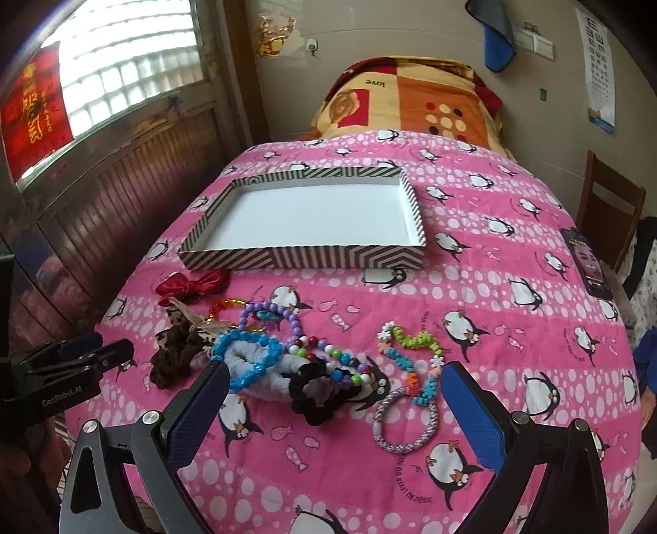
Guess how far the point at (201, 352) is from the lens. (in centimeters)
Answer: Approximately 23.4 centimeters.
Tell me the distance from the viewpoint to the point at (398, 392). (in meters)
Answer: Approximately 0.203 meters.
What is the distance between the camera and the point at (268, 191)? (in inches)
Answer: The point at (268, 191) sits about 16.3 inches away.
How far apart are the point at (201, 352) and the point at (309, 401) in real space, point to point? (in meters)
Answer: Roughly 0.137 meters.
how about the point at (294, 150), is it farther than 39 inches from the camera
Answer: No.
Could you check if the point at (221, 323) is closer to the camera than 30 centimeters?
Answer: Yes.
